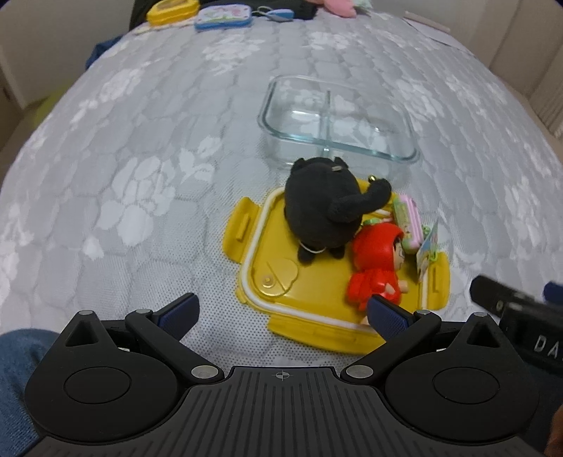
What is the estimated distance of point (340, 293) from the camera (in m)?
0.24

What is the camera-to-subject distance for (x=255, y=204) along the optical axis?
0.27 meters

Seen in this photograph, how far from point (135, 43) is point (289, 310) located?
769mm

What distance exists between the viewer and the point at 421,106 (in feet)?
1.37

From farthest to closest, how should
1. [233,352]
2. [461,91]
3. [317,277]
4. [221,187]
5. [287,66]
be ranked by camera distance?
[461,91]
[287,66]
[221,187]
[317,277]
[233,352]

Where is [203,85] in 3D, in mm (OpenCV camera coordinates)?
(-134, -250, 385)

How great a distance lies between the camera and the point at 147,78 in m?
0.40

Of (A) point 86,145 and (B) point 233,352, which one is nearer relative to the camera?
(B) point 233,352

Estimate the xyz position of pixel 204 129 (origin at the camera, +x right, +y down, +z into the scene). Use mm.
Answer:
(-107, -141, 330)

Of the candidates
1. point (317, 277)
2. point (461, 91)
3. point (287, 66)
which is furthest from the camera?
point (461, 91)

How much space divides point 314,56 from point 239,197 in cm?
40.5

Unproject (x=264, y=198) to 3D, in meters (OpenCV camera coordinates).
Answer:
(-0.020, -0.037, 0.287)

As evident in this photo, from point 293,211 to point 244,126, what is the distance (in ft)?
0.60

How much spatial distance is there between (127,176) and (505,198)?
582 millimetres

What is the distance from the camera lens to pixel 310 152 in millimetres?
295

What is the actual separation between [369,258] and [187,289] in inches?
6.53

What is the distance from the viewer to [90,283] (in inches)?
8.66

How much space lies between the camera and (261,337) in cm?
21.8

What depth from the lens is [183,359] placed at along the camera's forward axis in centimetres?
6.5

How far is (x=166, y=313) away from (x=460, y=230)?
34.2cm

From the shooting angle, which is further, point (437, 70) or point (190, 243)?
point (437, 70)

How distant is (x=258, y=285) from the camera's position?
234 mm
